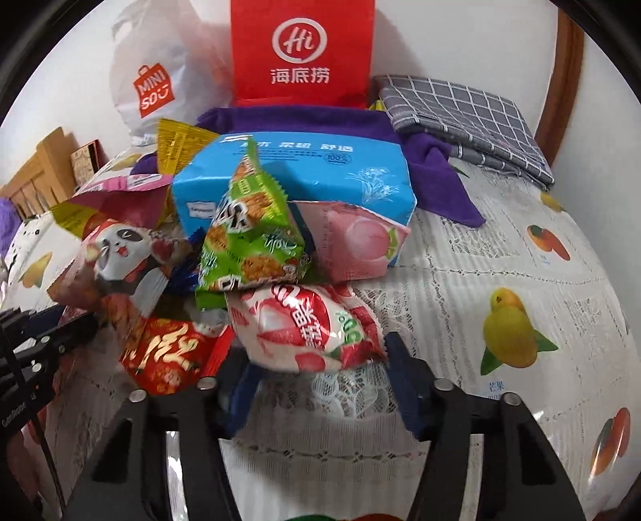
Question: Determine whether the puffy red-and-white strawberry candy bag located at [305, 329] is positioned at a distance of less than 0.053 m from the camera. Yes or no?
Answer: No

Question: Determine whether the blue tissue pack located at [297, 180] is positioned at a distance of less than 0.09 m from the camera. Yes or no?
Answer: No

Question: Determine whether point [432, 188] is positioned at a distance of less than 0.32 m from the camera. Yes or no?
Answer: Yes

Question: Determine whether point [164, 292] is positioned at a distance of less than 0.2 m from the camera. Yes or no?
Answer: Yes

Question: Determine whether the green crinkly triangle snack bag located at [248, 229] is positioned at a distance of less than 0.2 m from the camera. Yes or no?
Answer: Yes

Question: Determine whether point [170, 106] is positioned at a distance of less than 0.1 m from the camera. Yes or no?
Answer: No

